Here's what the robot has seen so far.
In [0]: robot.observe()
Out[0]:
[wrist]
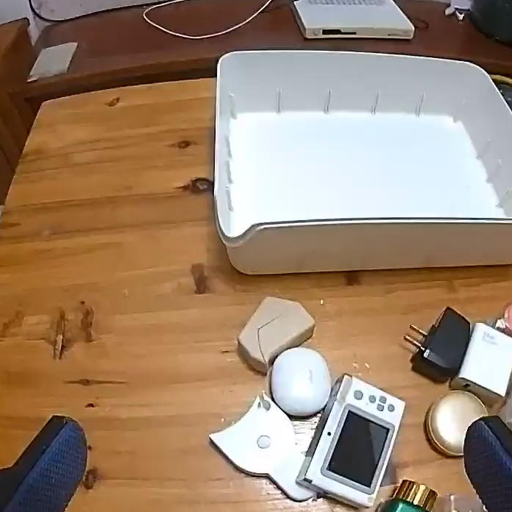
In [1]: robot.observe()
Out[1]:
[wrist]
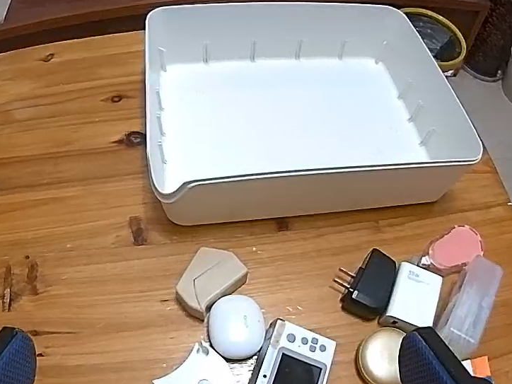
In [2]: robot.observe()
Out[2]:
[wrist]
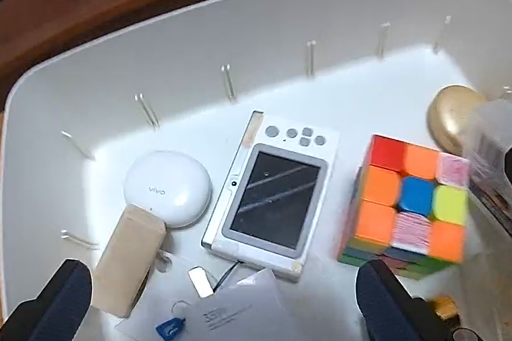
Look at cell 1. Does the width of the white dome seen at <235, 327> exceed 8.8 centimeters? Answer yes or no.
no
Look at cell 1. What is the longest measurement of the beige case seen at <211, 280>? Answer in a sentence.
I'd say 6.3 centimeters.
